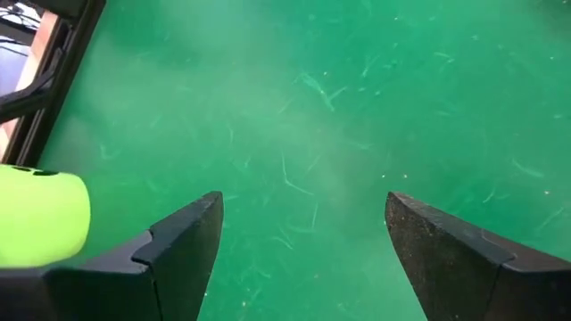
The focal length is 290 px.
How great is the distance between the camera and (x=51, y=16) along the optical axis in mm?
462

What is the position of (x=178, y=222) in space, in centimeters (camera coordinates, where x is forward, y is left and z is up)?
(7.8, 2.9, -1.7)

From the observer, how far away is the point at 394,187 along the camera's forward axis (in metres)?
0.18

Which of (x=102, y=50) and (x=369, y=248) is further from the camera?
(x=102, y=50)

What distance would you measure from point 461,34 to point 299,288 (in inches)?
7.69

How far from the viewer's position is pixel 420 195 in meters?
0.17

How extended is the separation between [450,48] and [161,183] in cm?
27.4

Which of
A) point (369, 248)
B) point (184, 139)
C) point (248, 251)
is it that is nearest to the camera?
point (369, 248)

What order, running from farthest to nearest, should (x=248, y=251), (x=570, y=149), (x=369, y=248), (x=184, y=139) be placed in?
(x=184, y=139)
(x=248, y=251)
(x=369, y=248)
(x=570, y=149)

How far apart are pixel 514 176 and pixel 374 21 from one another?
12.7 centimetres

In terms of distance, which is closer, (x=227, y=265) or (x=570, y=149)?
(x=570, y=149)

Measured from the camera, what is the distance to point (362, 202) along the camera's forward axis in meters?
0.19

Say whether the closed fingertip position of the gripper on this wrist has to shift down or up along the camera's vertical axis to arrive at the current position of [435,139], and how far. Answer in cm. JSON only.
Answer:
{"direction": "up", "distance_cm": 3.0}

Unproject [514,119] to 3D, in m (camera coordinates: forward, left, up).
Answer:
(0.153, -0.122, 0.021)

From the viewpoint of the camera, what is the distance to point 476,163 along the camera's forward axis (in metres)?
0.16

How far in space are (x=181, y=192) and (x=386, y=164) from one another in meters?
0.19

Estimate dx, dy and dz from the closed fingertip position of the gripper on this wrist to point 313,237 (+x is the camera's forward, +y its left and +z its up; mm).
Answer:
(97, -10, -37)

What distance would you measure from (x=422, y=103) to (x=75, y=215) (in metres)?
0.39

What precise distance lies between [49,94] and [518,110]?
0.53m

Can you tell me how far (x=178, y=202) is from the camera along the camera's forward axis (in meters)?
0.28

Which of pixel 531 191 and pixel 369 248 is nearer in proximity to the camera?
pixel 531 191

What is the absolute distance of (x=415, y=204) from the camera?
0.09 m

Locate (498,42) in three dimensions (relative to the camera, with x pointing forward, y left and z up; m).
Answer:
(0.159, -0.119, 0.065)

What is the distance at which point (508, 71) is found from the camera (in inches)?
6.13

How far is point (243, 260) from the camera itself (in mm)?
237

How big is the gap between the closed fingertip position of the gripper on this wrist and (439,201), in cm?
9.9

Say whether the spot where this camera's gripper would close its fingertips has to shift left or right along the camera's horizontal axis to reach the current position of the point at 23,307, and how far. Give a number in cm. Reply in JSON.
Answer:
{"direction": "left", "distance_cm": 4.2}
